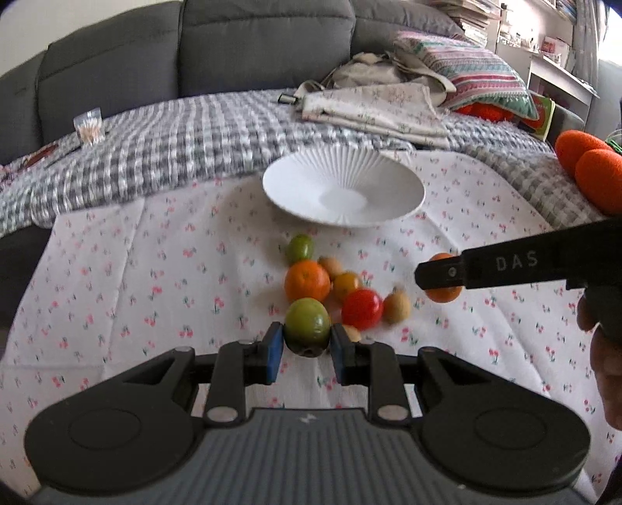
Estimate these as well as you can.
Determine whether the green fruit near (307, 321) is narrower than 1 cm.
nope
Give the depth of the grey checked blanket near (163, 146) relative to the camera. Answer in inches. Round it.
about 17 in
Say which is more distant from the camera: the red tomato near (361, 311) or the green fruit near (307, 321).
the red tomato
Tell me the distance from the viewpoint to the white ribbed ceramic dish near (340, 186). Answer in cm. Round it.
about 42 cm
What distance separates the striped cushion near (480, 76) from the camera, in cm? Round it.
about 55 cm
